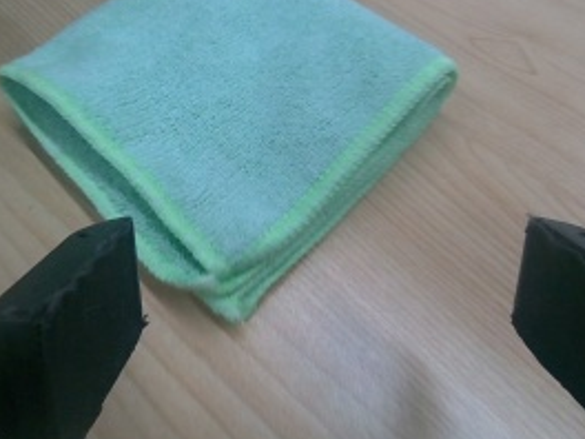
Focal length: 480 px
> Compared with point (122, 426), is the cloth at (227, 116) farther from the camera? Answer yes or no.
Yes.
